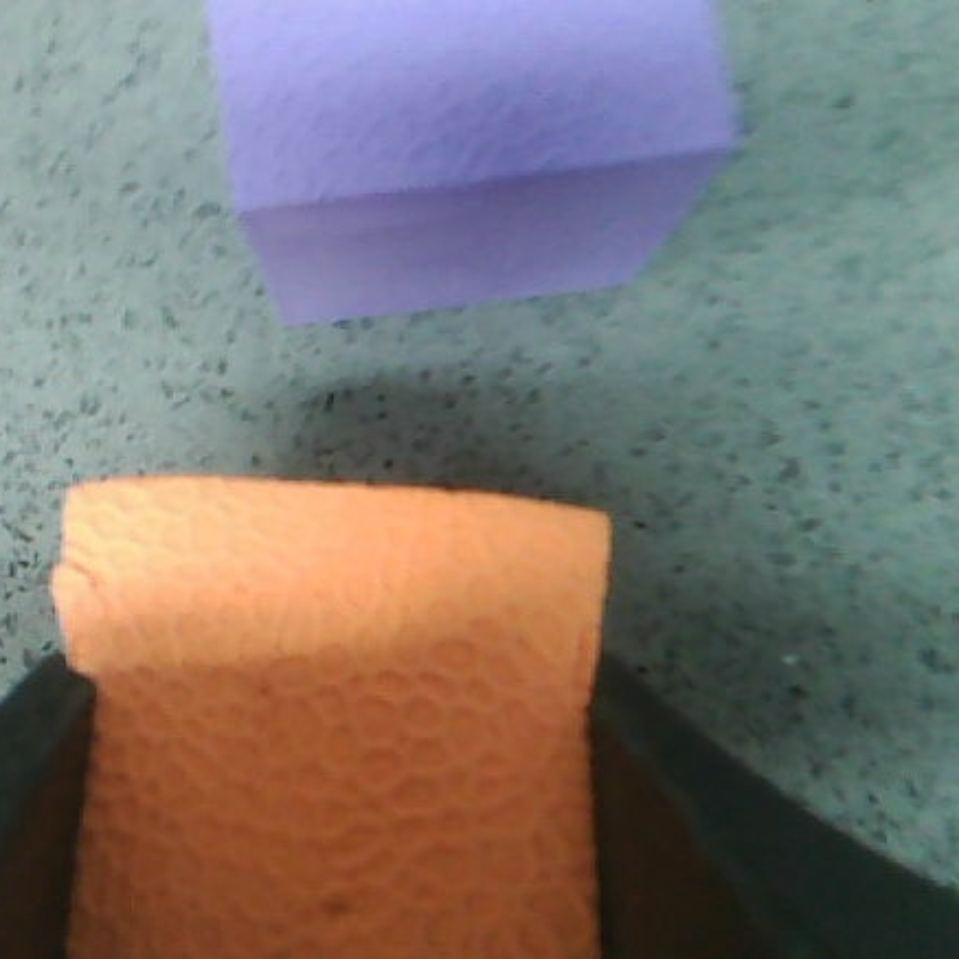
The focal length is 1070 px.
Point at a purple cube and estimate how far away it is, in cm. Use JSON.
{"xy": [437, 152], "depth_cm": 12.8}
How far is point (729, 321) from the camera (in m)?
0.183
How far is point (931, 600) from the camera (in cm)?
17.6
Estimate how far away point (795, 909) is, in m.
0.071
